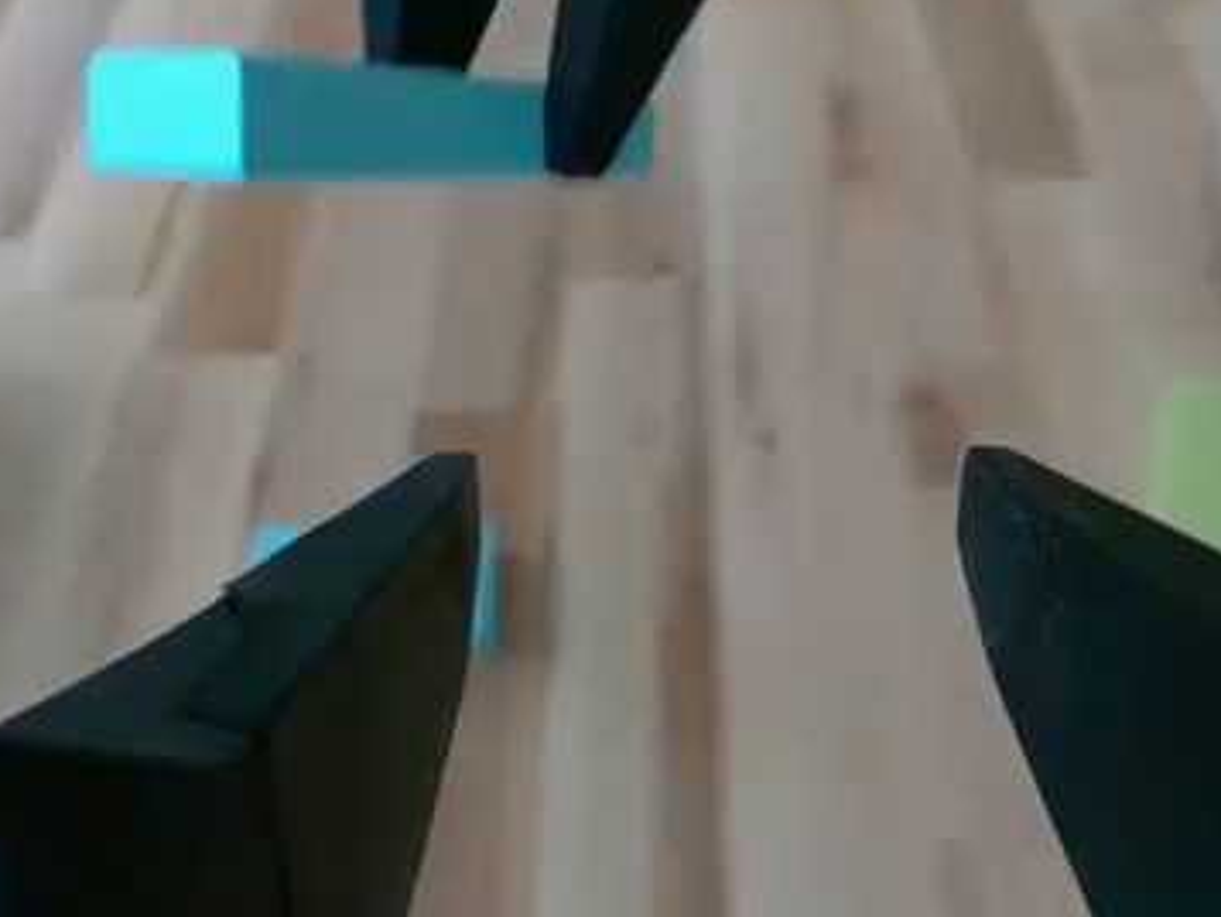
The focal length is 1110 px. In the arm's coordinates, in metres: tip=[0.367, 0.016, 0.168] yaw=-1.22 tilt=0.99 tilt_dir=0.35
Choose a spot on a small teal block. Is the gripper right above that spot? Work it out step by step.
Small teal block: pixel (203, 114)
Spot straight below the gripper: (692, 870)
Error right in the picture ≈ -0.056 m
Error up in the picture ≈ 0.037 m
Picture right, in the arm's axes = (cos(yaw), sin(yaw)) = (cos(-1.22), sin(-1.22)) = (0.344, -0.939)
Picture up, in the arm's axes = (-sin(yaw), cos(yaw)) = (0.939, 0.344)
Move = error right * picture right + error up * picture up = -0.056 * (0.344, -0.939) + 0.037 * (0.939, 0.344) = (0.015, 0.065) m
New position = tip + move = (0.367, 0.016) + (0.015, 0.065) = (0.382, 0.081) m
Distance to move = sqrt(0.015^2 + 0.065^2) = 0.067 m
Lined up (within 0.02 m)? 0.067 >= 0.02, so no
